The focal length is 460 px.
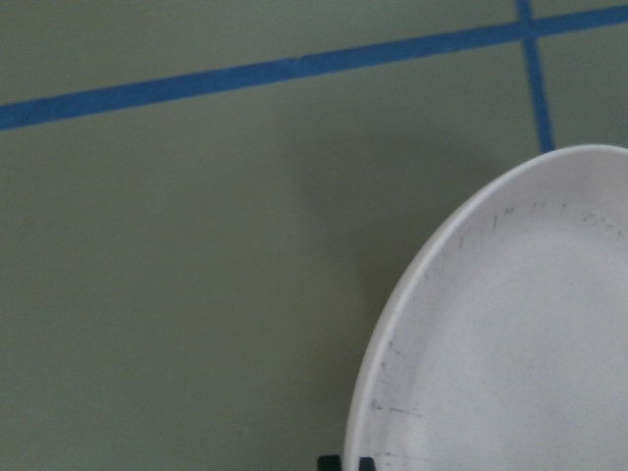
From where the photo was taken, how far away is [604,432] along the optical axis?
210mm

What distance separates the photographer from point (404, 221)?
238 mm

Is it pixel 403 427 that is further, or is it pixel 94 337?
pixel 94 337

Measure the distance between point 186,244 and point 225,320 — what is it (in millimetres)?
39

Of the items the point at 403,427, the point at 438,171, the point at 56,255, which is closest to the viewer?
the point at 403,427

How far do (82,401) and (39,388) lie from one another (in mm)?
19

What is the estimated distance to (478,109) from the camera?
0.250 meters

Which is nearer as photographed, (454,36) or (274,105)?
(274,105)

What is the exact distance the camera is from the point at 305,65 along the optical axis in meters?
0.225

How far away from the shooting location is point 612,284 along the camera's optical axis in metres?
0.217

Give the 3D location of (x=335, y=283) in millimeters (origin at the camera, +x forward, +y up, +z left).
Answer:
(226, -22, -10)

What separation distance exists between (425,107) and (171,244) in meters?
0.147

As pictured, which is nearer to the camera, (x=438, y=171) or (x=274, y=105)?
(x=274, y=105)

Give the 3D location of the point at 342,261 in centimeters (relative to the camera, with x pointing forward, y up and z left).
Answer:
(22.8, -1.2, -1.4)

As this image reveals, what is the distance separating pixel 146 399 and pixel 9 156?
4.73 inches

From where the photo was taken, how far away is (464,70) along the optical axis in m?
0.248

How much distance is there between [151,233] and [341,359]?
4.32 inches

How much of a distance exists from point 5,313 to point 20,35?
0.386ft

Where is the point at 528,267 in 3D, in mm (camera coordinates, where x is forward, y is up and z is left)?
(201, -13, -94)

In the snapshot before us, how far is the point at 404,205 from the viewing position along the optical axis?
0.238 metres

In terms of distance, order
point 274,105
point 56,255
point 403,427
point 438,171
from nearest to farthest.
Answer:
point 403,427
point 56,255
point 274,105
point 438,171

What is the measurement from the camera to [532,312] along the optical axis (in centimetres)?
20.1

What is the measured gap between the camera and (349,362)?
22.9 centimetres
